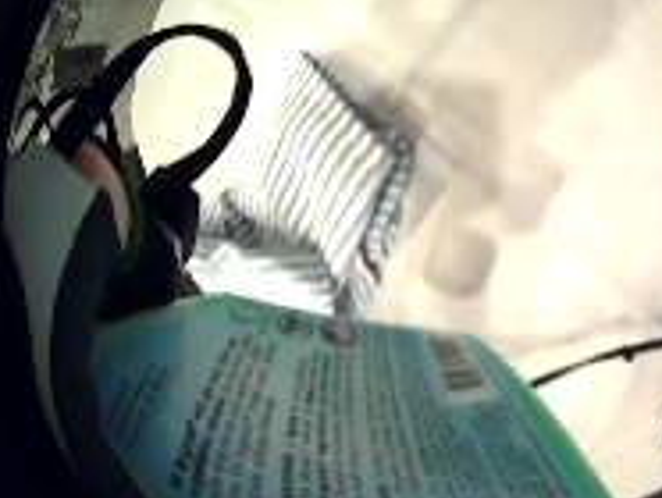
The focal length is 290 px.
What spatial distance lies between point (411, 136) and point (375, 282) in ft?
0.401

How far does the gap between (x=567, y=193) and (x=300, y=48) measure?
27.0 centimetres

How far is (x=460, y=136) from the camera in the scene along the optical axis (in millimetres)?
176

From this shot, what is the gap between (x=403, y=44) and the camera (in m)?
0.182

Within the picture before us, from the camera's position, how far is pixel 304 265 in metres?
0.258

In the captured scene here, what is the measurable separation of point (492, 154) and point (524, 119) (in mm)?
34

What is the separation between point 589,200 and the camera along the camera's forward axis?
13.1 centimetres

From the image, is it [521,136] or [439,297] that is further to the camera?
[439,297]

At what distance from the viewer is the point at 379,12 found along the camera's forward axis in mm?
188

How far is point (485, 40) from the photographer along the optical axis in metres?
0.144

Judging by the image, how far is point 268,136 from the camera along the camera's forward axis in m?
0.261

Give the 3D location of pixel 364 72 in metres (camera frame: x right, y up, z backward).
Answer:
(0.017, 0.140, -0.210)

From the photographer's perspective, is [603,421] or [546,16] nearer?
[546,16]

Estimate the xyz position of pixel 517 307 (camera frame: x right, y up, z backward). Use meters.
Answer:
(0.131, -0.049, -0.182)

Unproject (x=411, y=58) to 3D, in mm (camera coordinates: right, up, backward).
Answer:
(49, 142, -182)

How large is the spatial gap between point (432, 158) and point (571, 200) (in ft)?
0.341

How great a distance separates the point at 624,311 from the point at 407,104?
0.754 ft

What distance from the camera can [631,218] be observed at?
114 millimetres

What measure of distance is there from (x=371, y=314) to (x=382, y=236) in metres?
0.087

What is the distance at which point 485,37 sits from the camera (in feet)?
0.469
